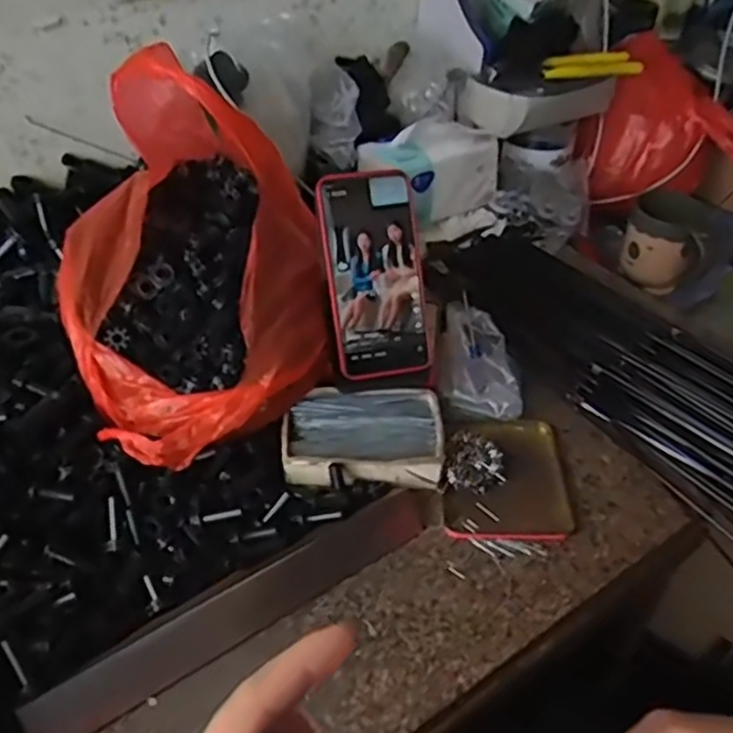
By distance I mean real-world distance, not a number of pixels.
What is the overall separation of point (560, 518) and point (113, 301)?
1.271 ft

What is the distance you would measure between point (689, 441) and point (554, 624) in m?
0.21

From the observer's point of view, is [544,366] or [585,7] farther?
[585,7]

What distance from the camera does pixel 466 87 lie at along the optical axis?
882mm

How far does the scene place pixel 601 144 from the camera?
93.4cm

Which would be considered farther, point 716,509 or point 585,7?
point 585,7

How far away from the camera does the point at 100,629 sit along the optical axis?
18.03 inches

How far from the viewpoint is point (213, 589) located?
1.569 ft

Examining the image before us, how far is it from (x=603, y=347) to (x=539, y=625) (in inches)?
10.96

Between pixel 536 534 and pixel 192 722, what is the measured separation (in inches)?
10.89

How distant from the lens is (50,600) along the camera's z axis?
454 millimetres

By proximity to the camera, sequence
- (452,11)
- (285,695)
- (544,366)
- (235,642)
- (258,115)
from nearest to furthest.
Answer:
1. (285,695)
2. (235,642)
3. (544,366)
4. (258,115)
5. (452,11)

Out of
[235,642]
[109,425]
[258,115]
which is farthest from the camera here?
[258,115]

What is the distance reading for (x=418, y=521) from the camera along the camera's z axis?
544 mm

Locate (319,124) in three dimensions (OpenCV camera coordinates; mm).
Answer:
(-53, -275, 809)

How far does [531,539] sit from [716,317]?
0.69m

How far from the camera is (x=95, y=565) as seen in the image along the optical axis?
486 millimetres

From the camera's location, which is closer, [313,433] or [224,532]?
[224,532]

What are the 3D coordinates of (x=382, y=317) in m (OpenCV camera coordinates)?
(0.013, -0.040, 0.578)

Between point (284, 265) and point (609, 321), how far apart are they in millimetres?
330

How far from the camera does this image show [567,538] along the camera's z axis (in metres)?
0.54

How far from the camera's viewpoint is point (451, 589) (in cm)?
50.2

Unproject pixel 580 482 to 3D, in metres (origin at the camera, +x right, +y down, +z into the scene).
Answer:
(0.180, 0.098, 0.582)
